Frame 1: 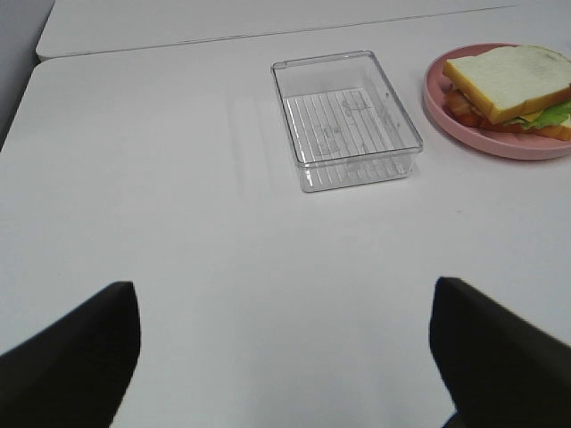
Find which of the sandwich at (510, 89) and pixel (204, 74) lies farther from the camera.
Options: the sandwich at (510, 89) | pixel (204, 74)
pixel (204, 74)
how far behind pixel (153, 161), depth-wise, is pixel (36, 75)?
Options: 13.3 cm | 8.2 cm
13.3 cm
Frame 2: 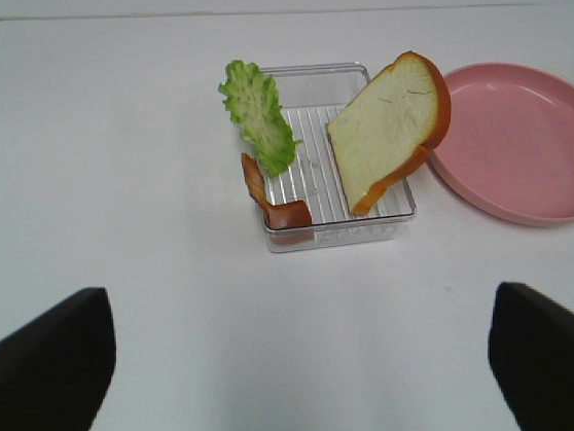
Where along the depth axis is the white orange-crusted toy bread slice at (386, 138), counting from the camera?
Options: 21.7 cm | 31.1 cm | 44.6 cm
44.6 cm
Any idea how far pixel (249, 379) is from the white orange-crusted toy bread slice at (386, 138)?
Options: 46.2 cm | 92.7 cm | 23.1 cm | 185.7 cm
23.1 cm
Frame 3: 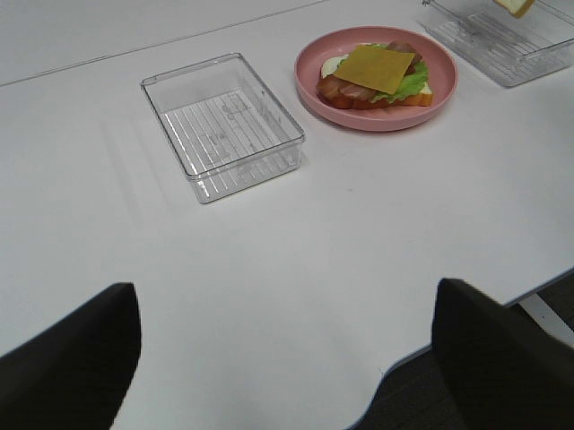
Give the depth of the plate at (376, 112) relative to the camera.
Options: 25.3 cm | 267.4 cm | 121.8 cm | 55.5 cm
55.5 cm
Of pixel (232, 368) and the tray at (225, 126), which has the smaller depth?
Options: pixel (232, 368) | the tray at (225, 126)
pixel (232, 368)
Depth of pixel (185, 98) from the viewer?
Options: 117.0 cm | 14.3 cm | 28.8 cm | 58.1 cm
58.1 cm
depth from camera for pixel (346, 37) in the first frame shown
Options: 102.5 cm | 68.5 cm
68.5 cm
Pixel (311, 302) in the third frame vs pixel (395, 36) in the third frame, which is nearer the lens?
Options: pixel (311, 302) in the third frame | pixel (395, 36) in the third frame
pixel (311, 302) in the third frame
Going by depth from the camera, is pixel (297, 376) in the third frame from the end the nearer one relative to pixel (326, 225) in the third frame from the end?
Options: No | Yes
Yes
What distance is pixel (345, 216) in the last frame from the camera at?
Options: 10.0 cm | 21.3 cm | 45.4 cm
45.4 cm
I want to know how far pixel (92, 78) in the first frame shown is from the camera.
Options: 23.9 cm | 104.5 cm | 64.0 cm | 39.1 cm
64.0 cm
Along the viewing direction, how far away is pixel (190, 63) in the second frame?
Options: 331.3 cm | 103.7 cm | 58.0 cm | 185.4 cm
58.0 cm
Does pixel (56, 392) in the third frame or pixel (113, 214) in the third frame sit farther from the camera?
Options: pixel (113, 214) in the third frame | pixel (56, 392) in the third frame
pixel (113, 214) in the third frame
